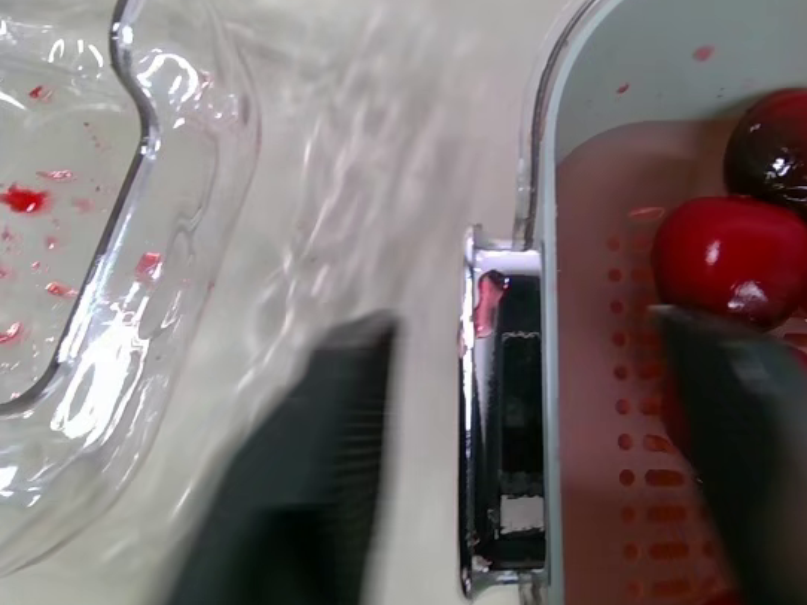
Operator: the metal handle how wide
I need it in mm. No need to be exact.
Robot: 12 mm.
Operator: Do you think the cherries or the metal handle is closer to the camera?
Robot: The metal handle.
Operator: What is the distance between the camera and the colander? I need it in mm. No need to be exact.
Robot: 125 mm.
